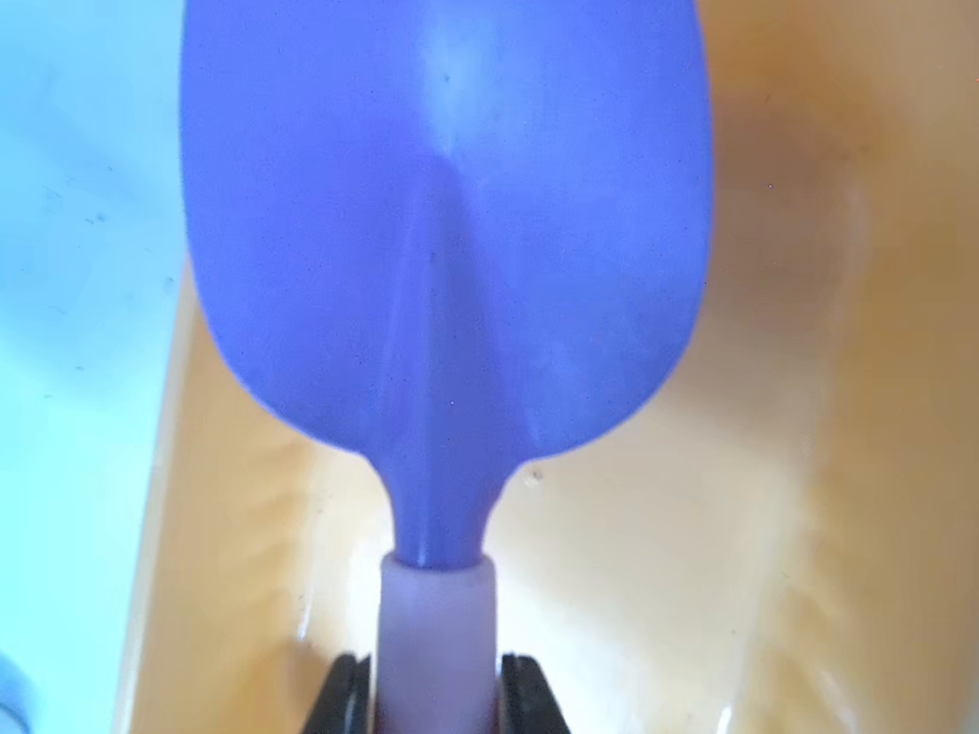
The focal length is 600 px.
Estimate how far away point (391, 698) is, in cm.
7.6
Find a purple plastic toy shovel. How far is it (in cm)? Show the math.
Location: (444, 80)
Opposite edges: (184, 194), (708, 194)
Apparent size = 708 - 184 = 524 px
Real size ≈ 7.4 cm
Distance = focal length * real size / apparent size = 600 * 7.4 / 524 = 8.5 cm
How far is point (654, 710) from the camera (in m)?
0.17
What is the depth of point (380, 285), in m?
0.09
